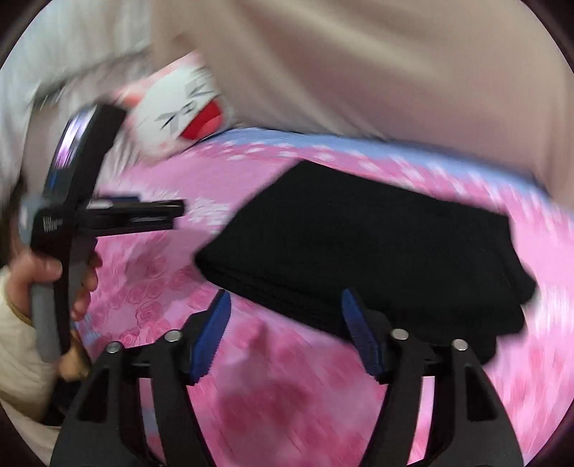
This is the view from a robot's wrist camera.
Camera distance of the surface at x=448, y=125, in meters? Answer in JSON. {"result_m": 0.327}
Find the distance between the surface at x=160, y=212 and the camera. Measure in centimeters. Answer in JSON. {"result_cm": 15.5}
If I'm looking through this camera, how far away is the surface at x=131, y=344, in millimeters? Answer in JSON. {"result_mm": 162}
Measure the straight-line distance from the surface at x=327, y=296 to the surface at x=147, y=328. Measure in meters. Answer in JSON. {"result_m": 0.180}
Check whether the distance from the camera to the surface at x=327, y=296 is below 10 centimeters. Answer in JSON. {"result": false}
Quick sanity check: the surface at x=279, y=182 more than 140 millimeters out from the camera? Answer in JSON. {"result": true}
